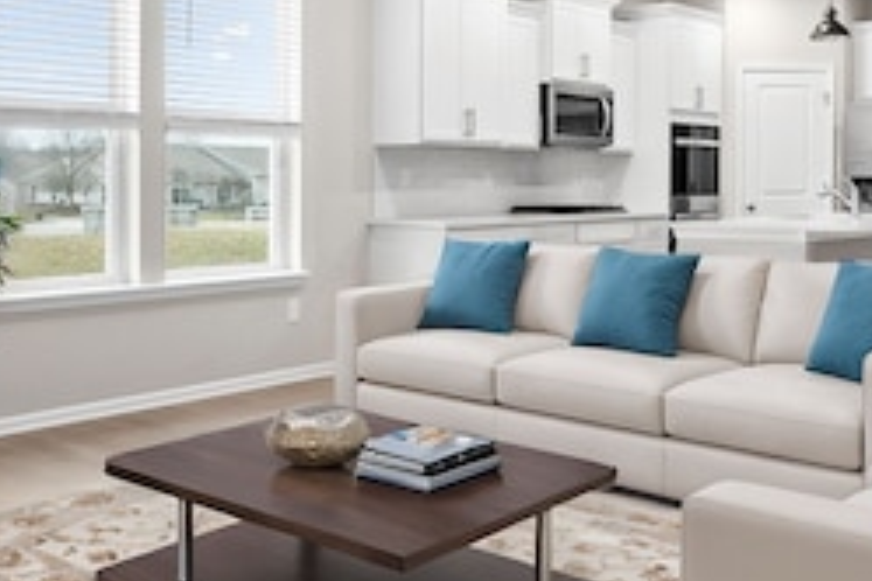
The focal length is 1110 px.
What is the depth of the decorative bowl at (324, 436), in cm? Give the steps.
Edges: (266, 435), (369, 435)
Real size ≈ 26.5 cm
Size in pixels = 369 - 266 = 103 px
Distance = focal length × real size / size in pixels = 1110 × 26.5 / 103 = 285.6 cm
